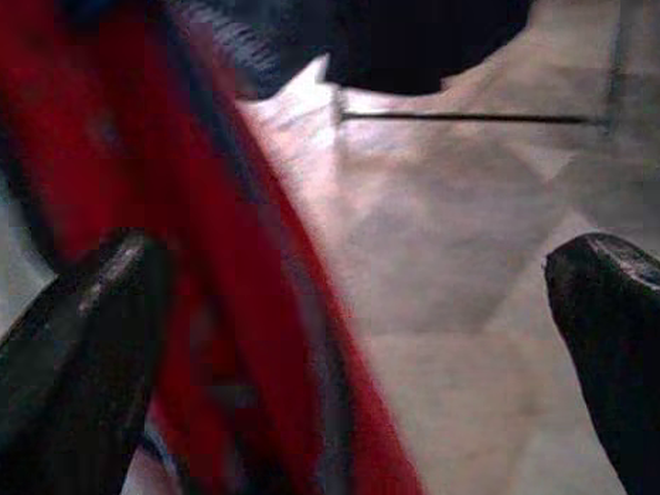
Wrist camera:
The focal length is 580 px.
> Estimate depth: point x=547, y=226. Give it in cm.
87.4 cm
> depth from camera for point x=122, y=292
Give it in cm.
7.9 cm
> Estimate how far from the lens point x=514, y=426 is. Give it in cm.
70.4 cm
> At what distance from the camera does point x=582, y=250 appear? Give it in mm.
91 mm
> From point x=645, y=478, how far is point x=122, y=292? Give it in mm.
74 mm
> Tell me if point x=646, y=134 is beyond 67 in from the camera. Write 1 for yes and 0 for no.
0
